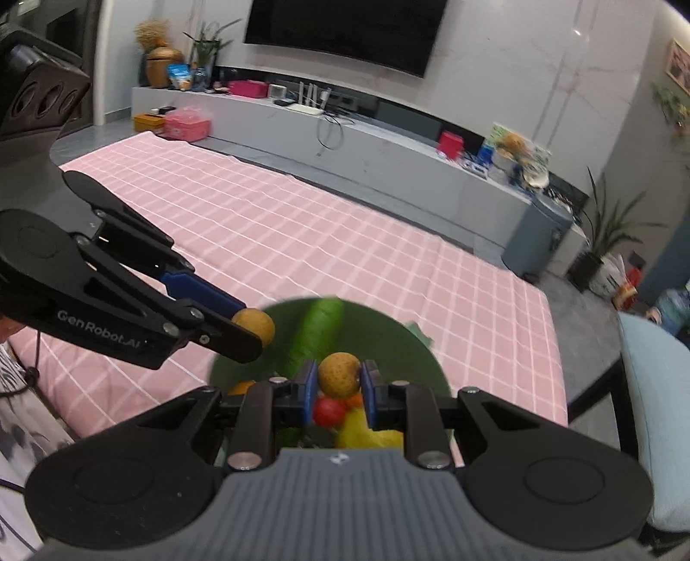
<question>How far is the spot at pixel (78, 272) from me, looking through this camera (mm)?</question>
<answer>84</answer>
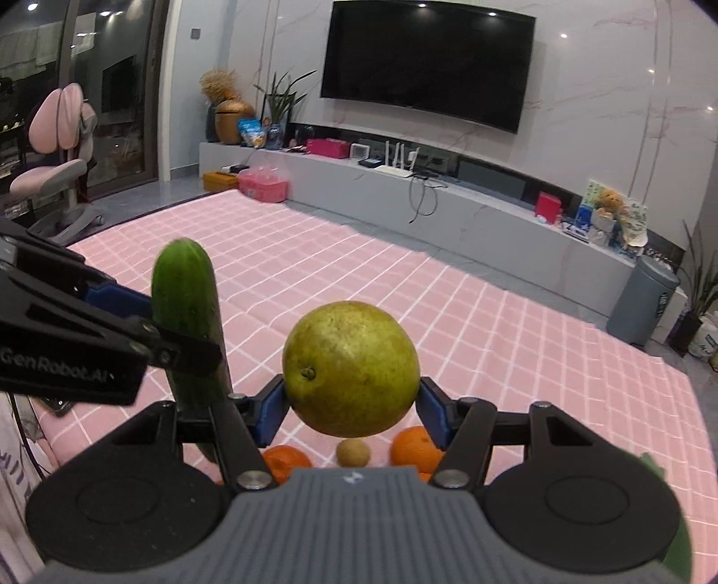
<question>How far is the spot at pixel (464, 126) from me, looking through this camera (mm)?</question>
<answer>1575</answer>
